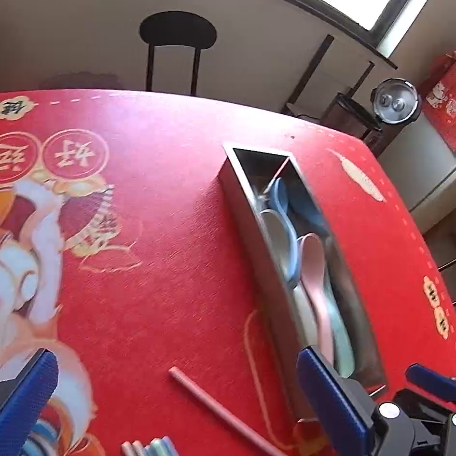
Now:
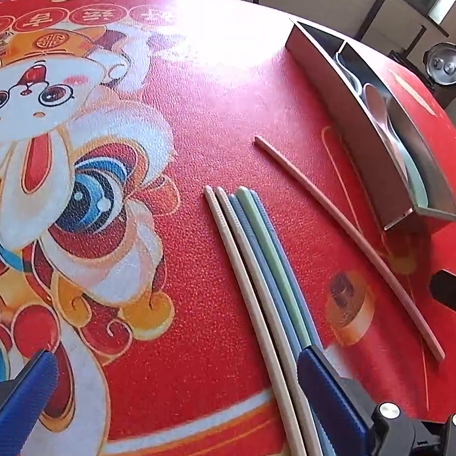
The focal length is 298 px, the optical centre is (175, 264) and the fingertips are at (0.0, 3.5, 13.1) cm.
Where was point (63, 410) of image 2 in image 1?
out of view
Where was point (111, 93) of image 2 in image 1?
[25, 328]
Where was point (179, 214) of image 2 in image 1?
out of view
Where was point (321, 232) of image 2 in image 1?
[230, 453]
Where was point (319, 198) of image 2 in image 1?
[231, 423]
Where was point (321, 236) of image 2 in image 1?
out of view
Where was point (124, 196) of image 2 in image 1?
out of view
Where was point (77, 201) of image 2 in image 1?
out of view
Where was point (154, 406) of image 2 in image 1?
out of view
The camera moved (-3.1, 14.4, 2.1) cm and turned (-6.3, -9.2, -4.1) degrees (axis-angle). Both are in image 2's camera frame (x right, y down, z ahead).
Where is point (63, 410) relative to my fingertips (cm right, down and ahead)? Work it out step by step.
In image 1: out of view, so can't triangulate
Estimated depth ≈ 11.6 cm
Right of the camera ≈ -5.1 cm
Down from the camera ≈ 6.6 cm
From the fingertips = (right, down, depth) - fingertips = (-5.1, 6.6, 11.6) - (0.0, 3.5, 13.1) = (-5.1, 3.1, -1.5) cm
If I closed now, would that point be between the fingertips? no
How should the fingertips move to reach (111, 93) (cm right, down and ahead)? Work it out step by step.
In image 1: (25, 328)
Lens distortion: too large to triangulate
Estimated depth ≈ 19.1 cm
Right of the camera ≈ -4.8 cm
Down from the camera ≈ -12.6 cm
From the fingertips = (right, down, depth) - fingertips = (-4.8, -12.6, 19.1) - (0.0, 3.5, 13.1) = (-4.8, -16.1, 6.0) cm
If I closed now, would that point be between the fingertips? no
